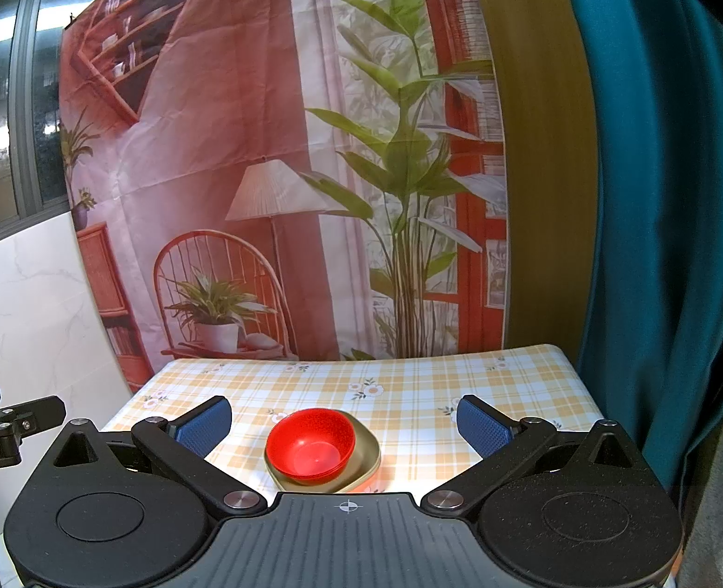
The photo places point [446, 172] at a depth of 65 cm.
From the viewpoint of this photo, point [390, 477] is 44 cm away.
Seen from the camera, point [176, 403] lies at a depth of 64 cm.
